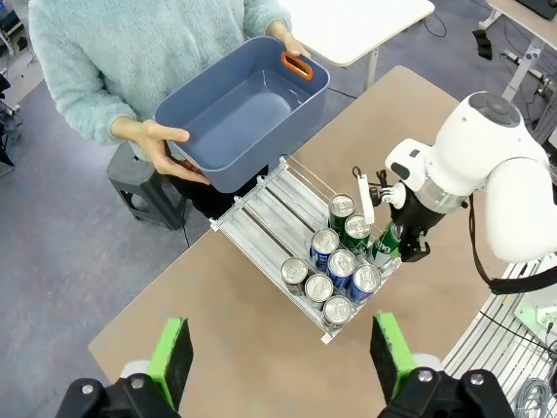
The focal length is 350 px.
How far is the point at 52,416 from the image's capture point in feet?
4.525

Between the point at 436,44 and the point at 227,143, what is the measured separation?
239.3 centimetres

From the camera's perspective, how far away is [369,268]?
0.608 meters

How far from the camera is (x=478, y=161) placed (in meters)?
0.368

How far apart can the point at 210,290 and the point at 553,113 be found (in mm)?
1886

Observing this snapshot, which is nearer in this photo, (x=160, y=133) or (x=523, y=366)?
(x=160, y=133)

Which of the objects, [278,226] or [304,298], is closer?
[304,298]

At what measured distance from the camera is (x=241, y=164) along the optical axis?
0.576 meters

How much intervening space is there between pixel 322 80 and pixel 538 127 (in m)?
1.734

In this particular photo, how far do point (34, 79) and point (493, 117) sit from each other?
11.447 feet

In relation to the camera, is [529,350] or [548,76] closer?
[529,350]

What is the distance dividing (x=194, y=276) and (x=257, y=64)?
0.488m

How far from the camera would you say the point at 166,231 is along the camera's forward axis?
1813 millimetres

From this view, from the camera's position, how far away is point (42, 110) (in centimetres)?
231.6

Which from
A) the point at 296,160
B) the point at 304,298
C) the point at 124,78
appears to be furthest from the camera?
the point at 296,160

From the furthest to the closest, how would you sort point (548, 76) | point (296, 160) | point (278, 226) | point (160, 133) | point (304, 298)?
point (548, 76) > point (296, 160) > point (278, 226) > point (304, 298) > point (160, 133)

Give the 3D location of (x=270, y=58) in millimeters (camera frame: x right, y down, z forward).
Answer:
(-18, -316, 695)

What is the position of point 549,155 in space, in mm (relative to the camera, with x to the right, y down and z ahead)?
(1627, -329, 1644)

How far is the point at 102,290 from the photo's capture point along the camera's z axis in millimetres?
1686

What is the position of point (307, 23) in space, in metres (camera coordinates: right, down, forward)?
(0.100, -0.650, 1.114)

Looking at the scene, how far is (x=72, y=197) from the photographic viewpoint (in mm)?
1944

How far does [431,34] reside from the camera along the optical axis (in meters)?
2.353

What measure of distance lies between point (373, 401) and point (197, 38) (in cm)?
82.6
